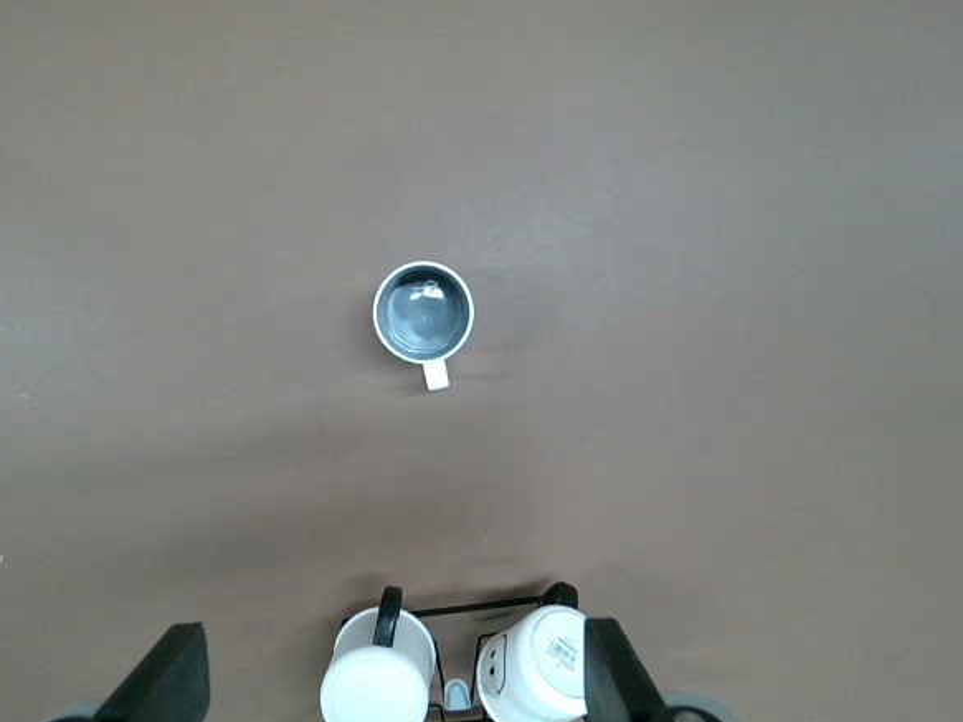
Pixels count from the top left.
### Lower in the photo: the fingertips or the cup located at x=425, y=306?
The fingertips.

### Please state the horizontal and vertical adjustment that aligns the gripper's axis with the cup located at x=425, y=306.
Right by 0.3 cm / up by 9.4 cm.

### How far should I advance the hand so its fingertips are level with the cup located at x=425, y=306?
42.8 cm.

